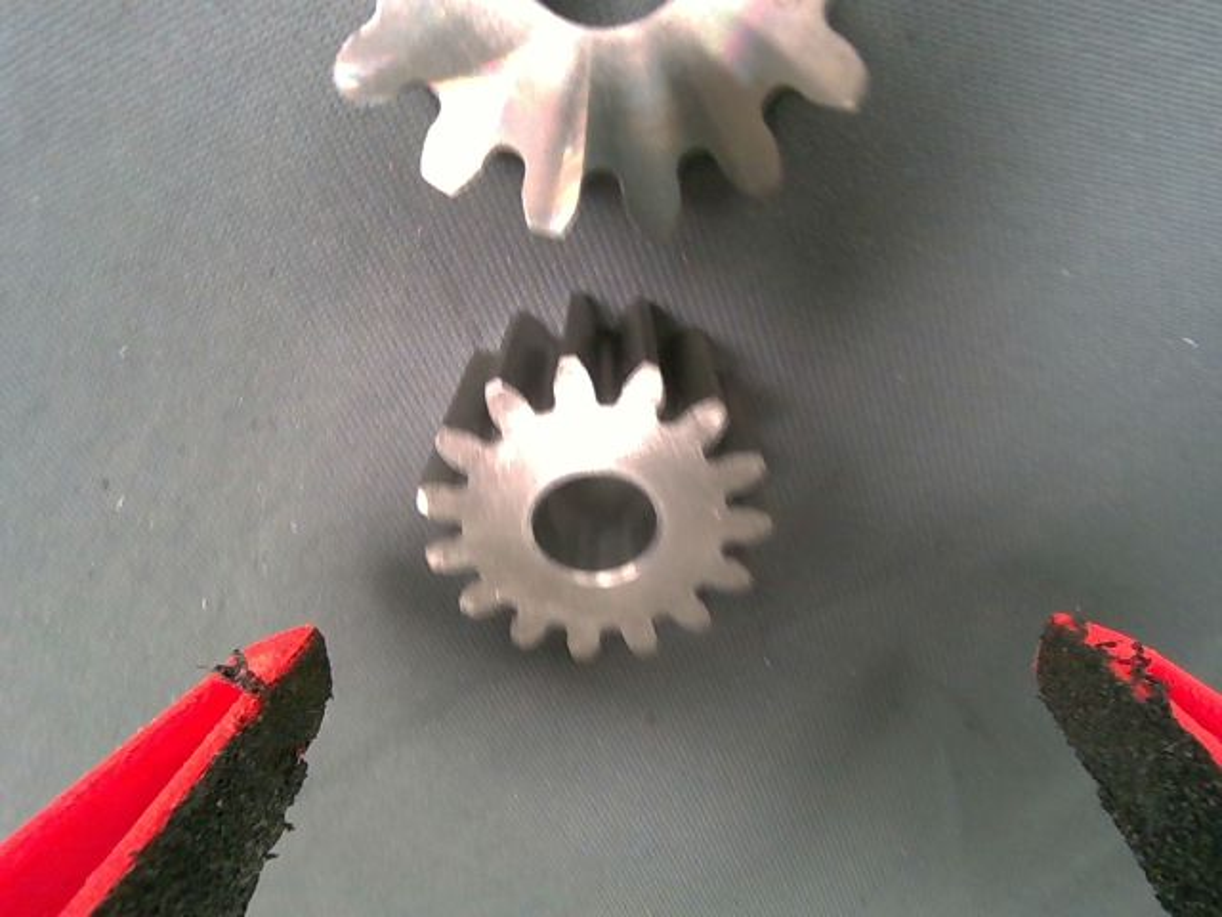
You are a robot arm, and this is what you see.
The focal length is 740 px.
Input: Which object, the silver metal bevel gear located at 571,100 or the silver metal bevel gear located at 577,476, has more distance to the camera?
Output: the silver metal bevel gear located at 577,476
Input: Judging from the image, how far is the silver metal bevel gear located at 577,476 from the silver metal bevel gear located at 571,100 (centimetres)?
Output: 4.9 cm
